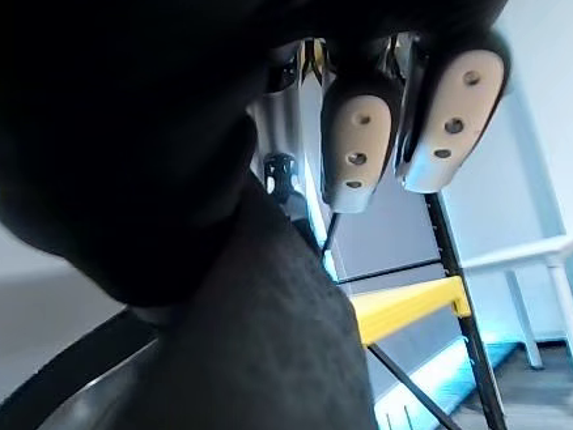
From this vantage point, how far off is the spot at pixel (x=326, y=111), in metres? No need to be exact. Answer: 0.08 metres
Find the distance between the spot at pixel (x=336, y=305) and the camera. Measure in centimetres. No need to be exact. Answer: 7 centimetres
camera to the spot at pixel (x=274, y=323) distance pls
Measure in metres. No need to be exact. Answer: 0.06 metres
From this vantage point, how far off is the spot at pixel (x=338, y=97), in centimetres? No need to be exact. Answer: 8 centimetres
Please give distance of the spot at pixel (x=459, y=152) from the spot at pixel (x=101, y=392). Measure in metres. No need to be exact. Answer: 0.10 metres
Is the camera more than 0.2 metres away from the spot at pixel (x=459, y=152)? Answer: no
